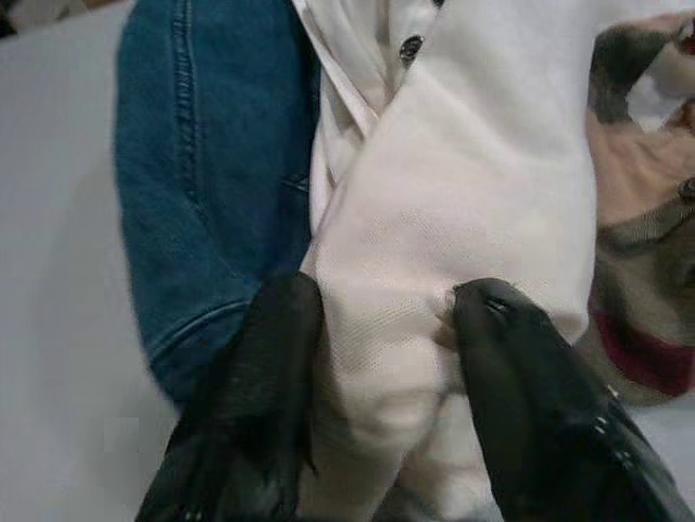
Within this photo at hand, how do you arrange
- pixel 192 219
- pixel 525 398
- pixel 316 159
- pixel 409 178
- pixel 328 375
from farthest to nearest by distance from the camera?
pixel 316 159 → pixel 192 219 → pixel 409 178 → pixel 328 375 → pixel 525 398

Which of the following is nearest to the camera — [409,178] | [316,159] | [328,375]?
[328,375]

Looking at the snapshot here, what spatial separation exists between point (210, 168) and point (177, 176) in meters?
0.012

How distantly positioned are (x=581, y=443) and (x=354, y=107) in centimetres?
13.5

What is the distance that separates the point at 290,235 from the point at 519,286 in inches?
3.75

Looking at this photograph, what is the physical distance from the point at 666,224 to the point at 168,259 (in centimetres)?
16.7

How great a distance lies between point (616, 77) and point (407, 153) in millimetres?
130

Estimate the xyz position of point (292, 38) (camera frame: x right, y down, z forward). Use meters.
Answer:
(-0.025, -0.099, 0.194)

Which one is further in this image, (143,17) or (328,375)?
(143,17)

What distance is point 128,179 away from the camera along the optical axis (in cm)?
14.6

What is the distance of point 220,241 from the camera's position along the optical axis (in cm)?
15.2

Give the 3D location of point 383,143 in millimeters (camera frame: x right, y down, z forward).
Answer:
(10, -33, 120)

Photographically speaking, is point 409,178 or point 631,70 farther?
point 631,70

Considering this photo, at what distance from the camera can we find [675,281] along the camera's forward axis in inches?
5.54

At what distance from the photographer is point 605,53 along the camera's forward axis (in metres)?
0.183

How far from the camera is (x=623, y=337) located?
132 millimetres

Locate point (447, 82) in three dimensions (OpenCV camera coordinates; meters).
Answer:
(0.029, -0.052, 0.127)

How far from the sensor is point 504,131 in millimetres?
119

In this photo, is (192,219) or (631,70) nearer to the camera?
(192,219)

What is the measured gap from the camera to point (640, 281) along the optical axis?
0.142 metres

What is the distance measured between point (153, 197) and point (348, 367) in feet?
0.309

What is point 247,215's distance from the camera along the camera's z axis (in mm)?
162

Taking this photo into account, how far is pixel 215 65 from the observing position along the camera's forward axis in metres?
0.173
